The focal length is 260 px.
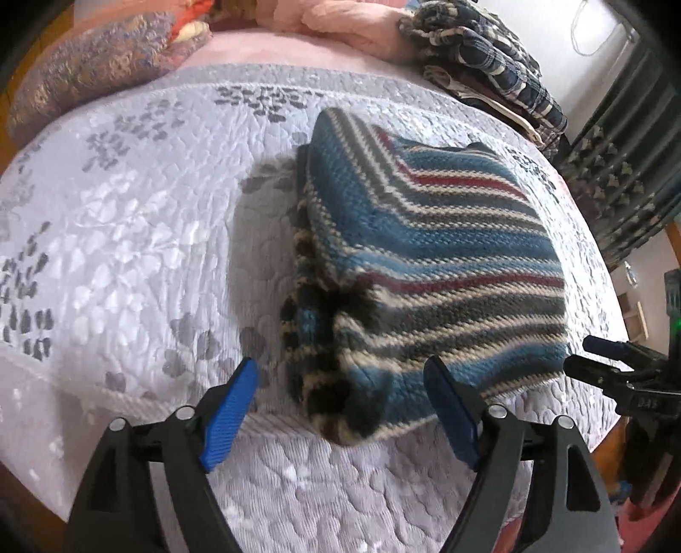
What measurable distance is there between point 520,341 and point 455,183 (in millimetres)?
144

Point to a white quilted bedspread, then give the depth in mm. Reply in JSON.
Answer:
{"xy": [128, 238], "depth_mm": 180}

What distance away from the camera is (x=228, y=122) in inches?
10.68

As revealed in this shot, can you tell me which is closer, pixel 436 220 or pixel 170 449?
pixel 170 449

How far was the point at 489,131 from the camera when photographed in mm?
460

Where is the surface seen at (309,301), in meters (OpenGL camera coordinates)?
(-0.017, -0.007, -0.145)

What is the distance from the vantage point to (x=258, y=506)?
12.6 cm

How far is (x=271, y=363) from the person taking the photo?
173 millimetres

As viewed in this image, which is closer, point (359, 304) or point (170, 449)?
point (170, 449)

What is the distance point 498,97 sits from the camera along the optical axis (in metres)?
0.491

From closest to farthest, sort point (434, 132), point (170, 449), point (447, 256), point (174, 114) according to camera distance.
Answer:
point (170, 449) → point (447, 256) → point (174, 114) → point (434, 132)

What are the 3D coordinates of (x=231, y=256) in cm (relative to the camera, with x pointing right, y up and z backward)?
(-8.8, 2.7, -19.9)

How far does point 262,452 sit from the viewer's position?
146mm

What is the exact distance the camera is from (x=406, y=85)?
1.457ft

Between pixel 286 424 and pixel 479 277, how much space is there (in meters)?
0.168

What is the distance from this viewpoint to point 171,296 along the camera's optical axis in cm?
17.4

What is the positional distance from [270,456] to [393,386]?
0.320 feet

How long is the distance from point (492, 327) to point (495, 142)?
512mm
